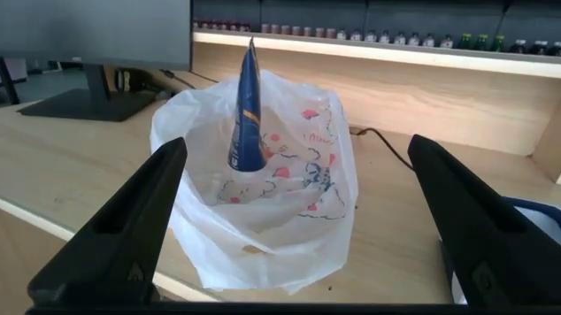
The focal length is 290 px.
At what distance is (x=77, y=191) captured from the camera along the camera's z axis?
38.5 cm

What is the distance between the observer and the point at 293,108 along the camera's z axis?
46.9 cm

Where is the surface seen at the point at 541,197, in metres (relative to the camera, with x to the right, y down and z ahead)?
(0.382, 0.059, 0.430)

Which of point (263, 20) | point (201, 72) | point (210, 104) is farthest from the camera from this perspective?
point (263, 20)

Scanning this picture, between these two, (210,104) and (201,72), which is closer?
(210,104)

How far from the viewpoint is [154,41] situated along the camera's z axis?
24.15 inches

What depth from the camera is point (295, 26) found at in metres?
1.964

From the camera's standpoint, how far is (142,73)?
2.609 ft

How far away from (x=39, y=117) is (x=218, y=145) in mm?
460

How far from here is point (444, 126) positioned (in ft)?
1.940

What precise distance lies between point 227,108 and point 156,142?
150 mm

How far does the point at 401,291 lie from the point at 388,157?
28.4 centimetres

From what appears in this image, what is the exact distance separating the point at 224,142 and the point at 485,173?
43.3cm

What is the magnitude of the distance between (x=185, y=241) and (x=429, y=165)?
20.4 cm

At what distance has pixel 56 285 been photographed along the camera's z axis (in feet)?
0.194

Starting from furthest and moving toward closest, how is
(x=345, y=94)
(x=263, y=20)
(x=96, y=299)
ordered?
(x=263, y=20), (x=345, y=94), (x=96, y=299)

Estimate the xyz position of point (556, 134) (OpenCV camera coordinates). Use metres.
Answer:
(0.461, -0.038, 0.493)

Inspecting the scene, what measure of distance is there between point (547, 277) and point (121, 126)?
66.0 centimetres

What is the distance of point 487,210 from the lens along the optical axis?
0.275ft

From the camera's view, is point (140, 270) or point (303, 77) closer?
point (140, 270)

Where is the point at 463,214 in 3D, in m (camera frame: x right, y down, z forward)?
(0.055, 0.017, 0.088)

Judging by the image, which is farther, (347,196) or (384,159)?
(384,159)

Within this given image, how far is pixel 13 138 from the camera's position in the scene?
518 mm
